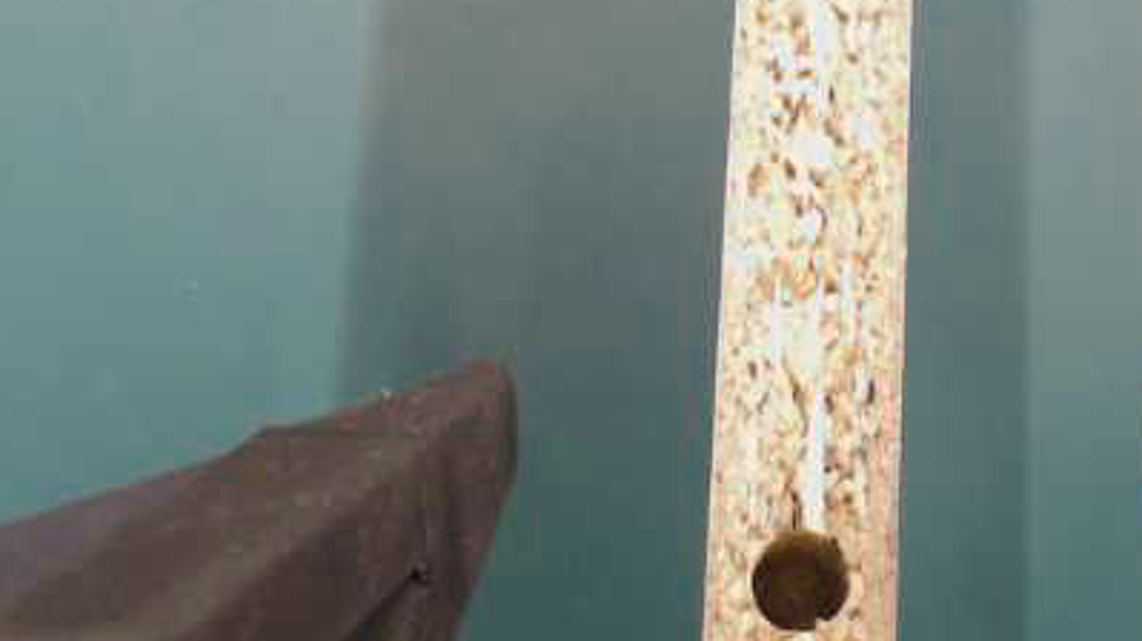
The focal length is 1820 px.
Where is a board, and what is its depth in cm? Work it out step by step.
Position in the image: (817, 90)
Edge pixels: (719, 300), (905, 305)
Apparent size = sqrt((905 - 719)**2 + (305 - 300)**2) = 186 px
True size ~ 1.4 cm
Distance = focal length * true size / apparent size = 1820 * 1.4 / 186 = 13.7 cm
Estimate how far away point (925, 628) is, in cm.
18.6
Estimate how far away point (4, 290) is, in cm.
19.0
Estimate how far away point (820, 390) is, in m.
0.139
